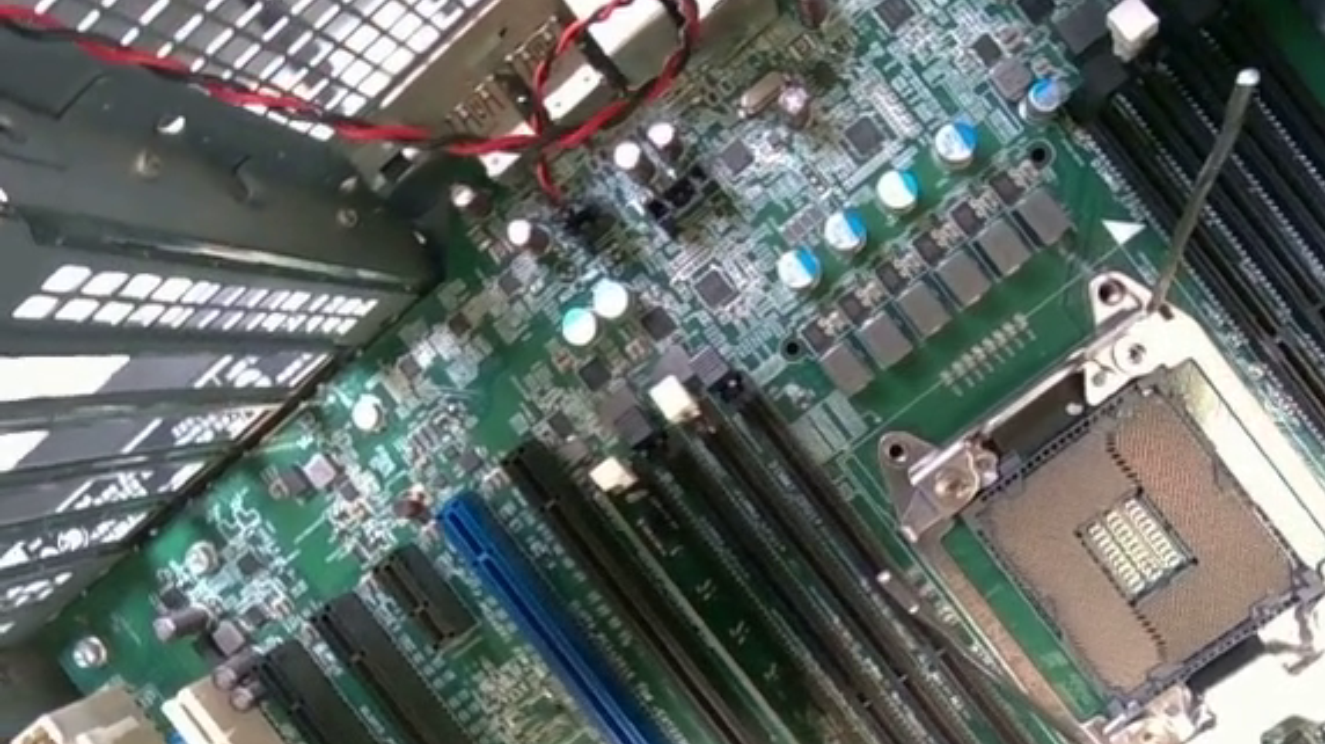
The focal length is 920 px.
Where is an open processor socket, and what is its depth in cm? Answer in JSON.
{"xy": [1147, 548], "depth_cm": 20.0}
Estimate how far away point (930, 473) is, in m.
0.198
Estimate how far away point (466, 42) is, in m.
0.174
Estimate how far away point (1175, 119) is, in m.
0.185
